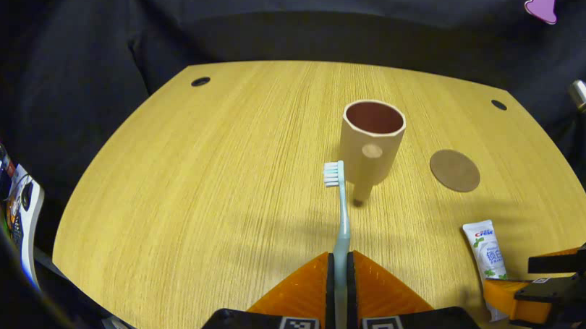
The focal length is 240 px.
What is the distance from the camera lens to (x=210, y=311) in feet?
0.668

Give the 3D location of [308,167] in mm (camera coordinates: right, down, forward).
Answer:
(22, 5, 338)

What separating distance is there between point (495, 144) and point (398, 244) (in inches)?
13.78

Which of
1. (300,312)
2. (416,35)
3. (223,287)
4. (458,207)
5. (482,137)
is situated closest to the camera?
(300,312)

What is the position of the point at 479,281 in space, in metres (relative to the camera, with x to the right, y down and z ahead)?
(0.222, 0.173, 0.184)

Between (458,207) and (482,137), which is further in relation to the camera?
(482,137)

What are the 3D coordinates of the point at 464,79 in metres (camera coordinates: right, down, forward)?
(0.522, -0.314, 0.536)

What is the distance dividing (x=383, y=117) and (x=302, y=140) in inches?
5.59

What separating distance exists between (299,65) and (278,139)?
345 millimetres

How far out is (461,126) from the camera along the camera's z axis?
1.260 feet

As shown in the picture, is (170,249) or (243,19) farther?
(243,19)

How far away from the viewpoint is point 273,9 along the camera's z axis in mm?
495

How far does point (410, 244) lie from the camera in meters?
0.240

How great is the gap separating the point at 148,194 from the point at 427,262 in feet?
1.364

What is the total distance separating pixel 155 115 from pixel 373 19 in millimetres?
610

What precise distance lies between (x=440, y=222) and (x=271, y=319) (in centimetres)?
27.7

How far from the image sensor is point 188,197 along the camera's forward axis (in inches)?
12.42

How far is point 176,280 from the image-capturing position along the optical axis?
0.229 meters

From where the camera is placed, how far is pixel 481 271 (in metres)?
0.185

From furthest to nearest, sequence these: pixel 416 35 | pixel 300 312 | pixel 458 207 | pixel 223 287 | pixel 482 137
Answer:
pixel 416 35, pixel 482 137, pixel 458 207, pixel 223 287, pixel 300 312

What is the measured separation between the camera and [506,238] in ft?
0.697

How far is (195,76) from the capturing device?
610 mm
